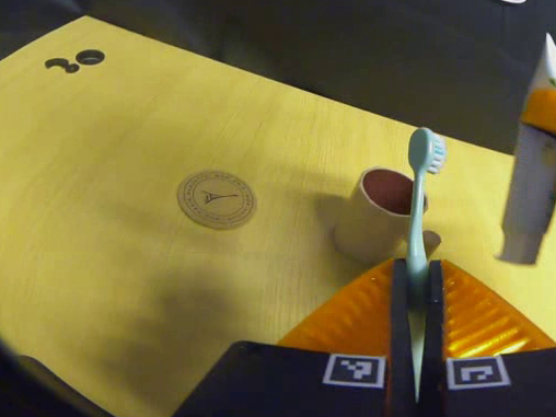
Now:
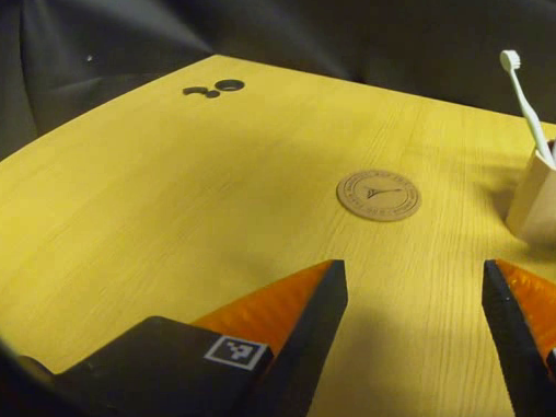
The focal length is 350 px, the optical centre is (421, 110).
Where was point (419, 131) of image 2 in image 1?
[264, 127]
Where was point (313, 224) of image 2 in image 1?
[154, 224]
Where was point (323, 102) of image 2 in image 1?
[177, 87]
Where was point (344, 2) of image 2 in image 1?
out of view
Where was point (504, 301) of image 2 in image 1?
on the gripper
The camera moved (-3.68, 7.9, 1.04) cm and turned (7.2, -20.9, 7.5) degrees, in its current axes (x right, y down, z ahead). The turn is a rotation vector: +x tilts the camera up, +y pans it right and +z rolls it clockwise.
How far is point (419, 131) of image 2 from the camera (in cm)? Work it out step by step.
Same point in image 1: (264, 127)
Lens distortion: too large to triangulate
Estimated depth ~ 54.2 cm
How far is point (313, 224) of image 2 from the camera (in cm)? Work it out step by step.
Same point in image 1: (154, 224)
Lens distortion: too large to triangulate
Estimated depth ~ 30.2 cm
